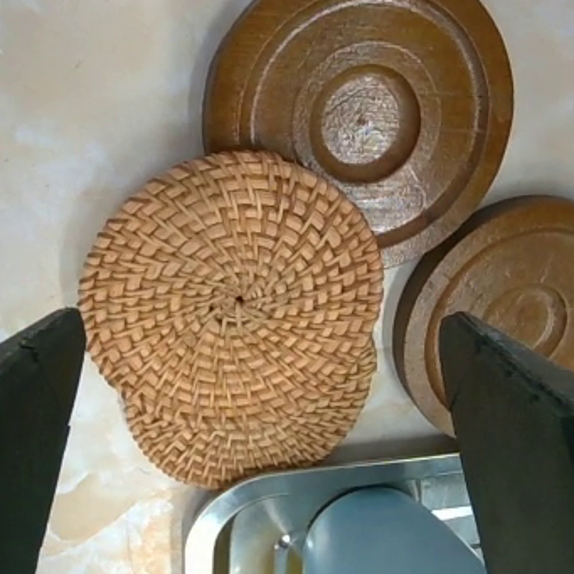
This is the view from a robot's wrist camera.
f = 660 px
1. How far do the arm's fingertips sit from the brown ringed coaster at pixel 542,268? Reply in plain English.
The distance from the fingertips to the brown ringed coaster at pixel 542,268 is 6.3 inches.
2. What is the projected distance from the fingertips to the woven coaster at pixel 233,281 along the approach direction? Reply in plain English.
The woven coaster at pixel 233,281 lies ahead of the gripper tips, along the gripper axis, by 2.2 inches.
3. How big is the sideways gap from the hand to the woven coaster at pixel 233,281, and which way? Reply in plain English.
Seen from the wrist camera, the woven coaster at pixel 233,281 is offset from the fingertips by 0.4 inches to the left.
